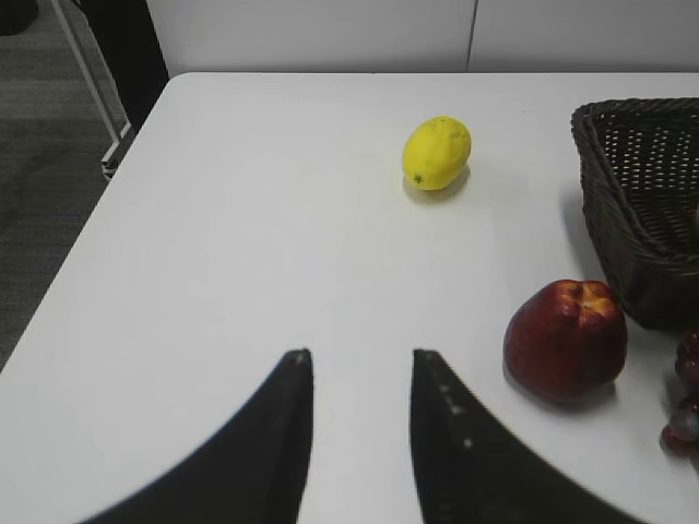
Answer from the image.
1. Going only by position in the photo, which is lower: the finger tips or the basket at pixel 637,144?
The finger tips.
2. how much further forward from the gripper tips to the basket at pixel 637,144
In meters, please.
0.346m.
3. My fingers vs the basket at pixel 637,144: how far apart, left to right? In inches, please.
9.1in to the right.
